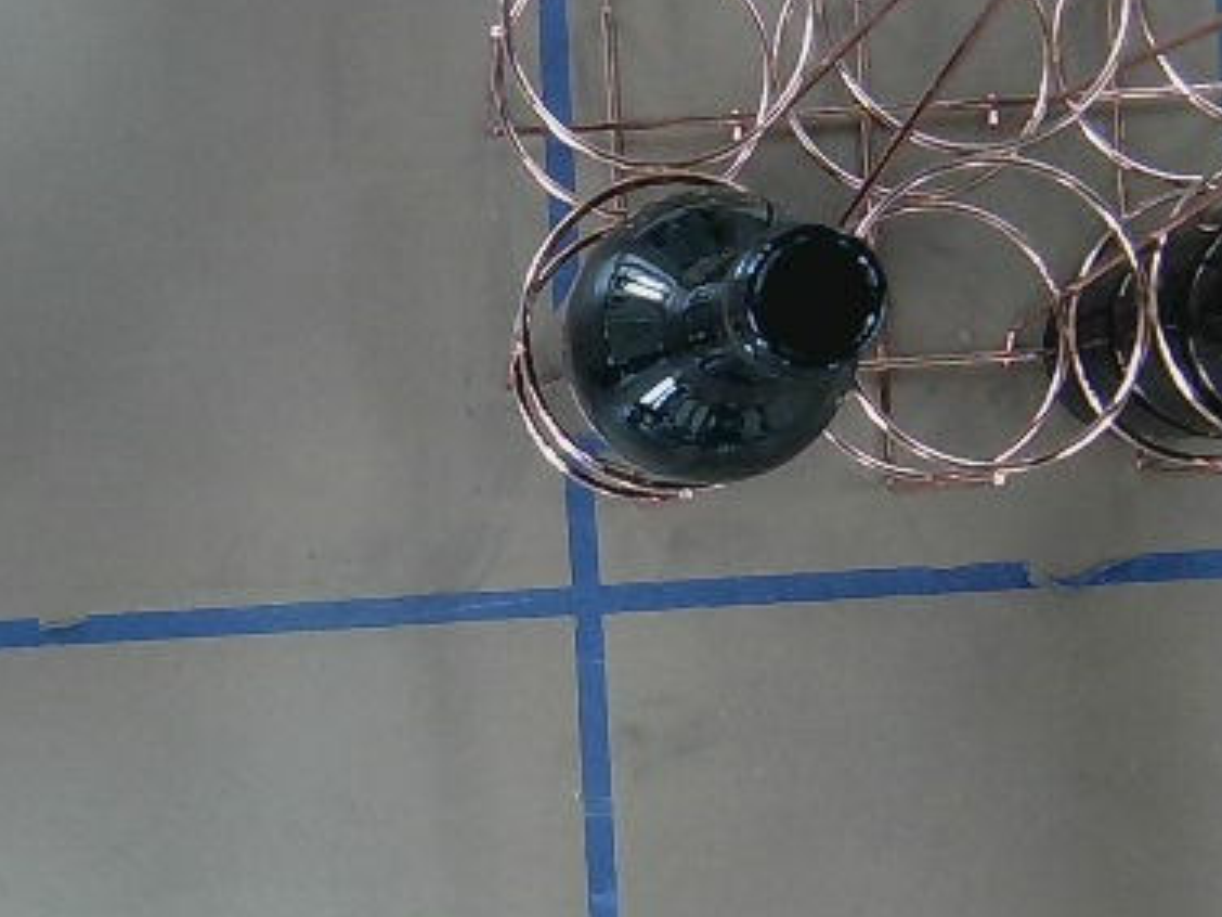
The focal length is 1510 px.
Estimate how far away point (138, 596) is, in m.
0.528
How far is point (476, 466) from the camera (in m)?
0.528
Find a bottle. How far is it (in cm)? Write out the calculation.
Position in the image: (719, 395)
Endpoints: (655, 476), (769, 203)
Size in pixels = √((769 - 655)² + (476 - 203)²) = 296 px
Physical size ≈ 7.0 cm
Distance = focal length · physical size / size in pixels = 1510 · 7.0 / 296 = 35.7 cm
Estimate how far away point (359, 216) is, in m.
0.528
